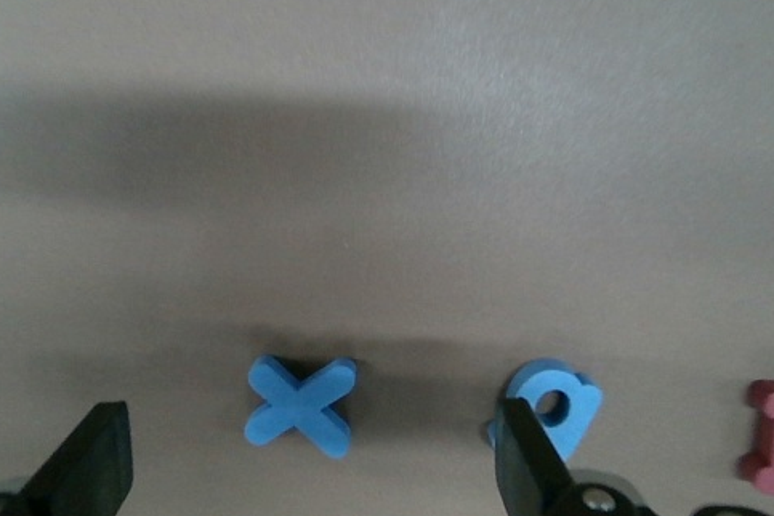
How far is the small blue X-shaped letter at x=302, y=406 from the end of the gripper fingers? It measures 27 mm.
